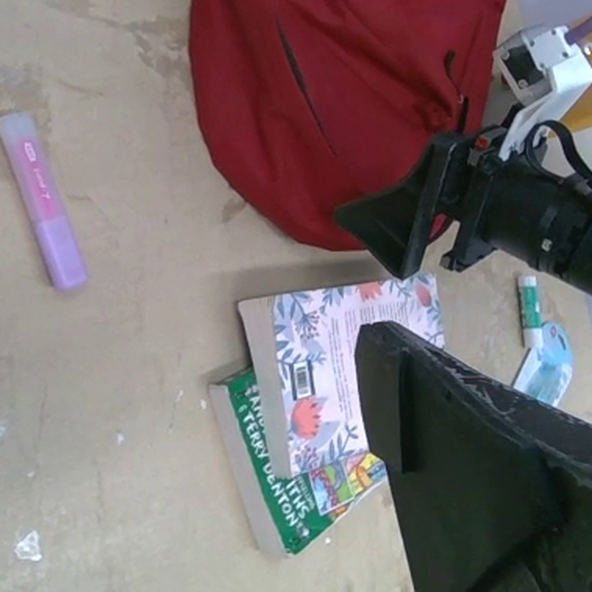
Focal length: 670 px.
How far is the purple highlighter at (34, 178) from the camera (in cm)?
42.9
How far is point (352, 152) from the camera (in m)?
0.559
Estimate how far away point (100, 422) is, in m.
0.440
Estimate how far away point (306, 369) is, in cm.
49.1
